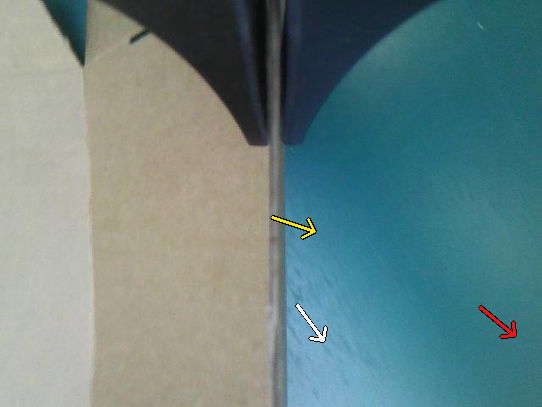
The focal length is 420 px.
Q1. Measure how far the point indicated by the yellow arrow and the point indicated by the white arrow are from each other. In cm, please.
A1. 9.4 cm or so.

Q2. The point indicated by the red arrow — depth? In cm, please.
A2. I'd say 37.3 cm.

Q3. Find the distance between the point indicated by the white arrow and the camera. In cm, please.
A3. 35.9 cm.

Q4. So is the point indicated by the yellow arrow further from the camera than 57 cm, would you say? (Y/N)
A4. N.

